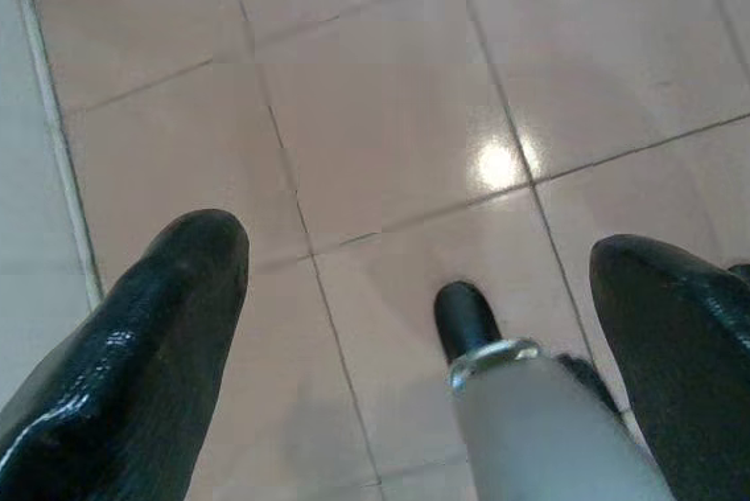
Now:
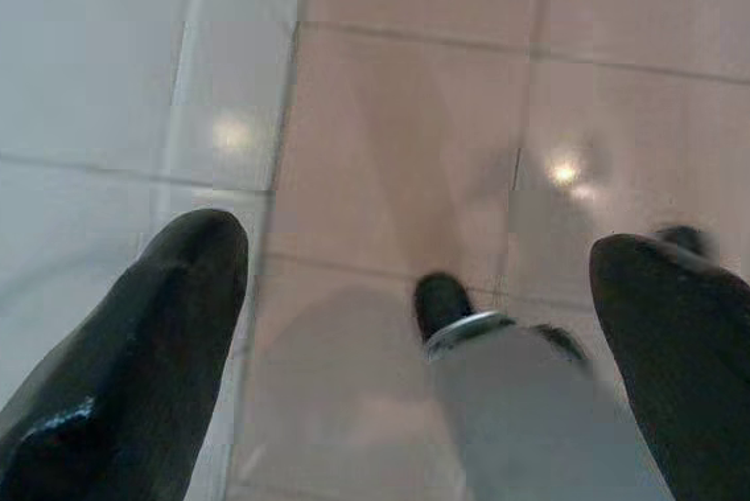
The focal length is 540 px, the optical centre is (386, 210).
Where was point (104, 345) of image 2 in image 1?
on the gripper
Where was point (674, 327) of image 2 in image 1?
on the gripper
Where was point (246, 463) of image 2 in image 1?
hidden
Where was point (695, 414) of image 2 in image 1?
on the gripper
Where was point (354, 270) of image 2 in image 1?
hidden
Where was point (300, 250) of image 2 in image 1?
hidden
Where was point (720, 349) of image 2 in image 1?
on the gripper
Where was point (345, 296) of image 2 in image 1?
hidden
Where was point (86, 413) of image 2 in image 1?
on the gripper
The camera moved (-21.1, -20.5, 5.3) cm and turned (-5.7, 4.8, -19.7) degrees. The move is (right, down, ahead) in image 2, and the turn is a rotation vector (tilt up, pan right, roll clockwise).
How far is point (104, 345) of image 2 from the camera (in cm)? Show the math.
Same point in image 1: it moves with the camera, so can't triangulate
Depth ≈ 6.2 cm
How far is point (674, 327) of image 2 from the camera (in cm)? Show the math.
Same point in image 1: it moves with the camera, so can't triangulate
Depth ≈ 7.6 cm
